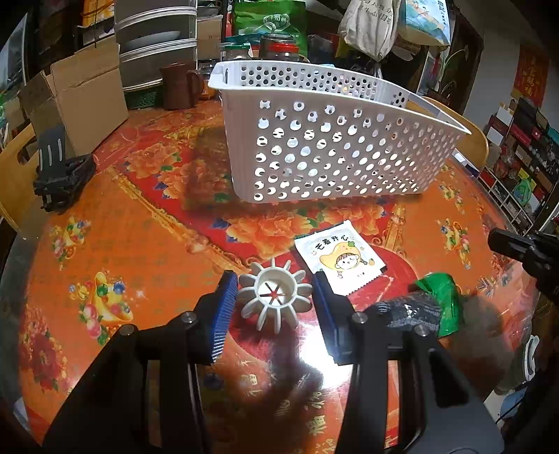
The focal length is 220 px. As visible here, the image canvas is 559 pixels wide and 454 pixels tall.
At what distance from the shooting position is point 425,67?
1312mm

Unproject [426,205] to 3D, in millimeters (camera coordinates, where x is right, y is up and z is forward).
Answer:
(220, 21, 252)

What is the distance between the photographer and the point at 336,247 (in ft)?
0.597

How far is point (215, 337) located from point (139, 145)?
35.5 cm

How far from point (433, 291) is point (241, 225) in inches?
7.48

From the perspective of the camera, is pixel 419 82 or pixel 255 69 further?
pixel 419 82

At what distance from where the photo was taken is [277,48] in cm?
45.9

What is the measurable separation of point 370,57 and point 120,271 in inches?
44.04

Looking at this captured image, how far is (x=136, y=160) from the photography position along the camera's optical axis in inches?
10.60

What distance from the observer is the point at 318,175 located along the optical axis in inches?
7.34

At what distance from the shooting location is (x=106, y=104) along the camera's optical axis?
289 millimetres

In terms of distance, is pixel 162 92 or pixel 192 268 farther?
pixel 162 92

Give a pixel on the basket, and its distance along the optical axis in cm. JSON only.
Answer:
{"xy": [332, 150], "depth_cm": 16.7}

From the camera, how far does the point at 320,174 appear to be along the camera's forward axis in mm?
186

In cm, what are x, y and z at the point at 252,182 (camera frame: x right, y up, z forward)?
(-1.9, 3.3, 18.3)

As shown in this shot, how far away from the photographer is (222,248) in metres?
0.185

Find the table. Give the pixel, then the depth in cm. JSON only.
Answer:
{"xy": [140, 244], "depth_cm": 17.7}

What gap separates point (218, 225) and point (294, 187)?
8.1 cm

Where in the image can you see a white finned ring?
(274, 294)

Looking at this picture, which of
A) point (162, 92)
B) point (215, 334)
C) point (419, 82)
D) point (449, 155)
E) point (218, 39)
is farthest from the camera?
point (419, 82)
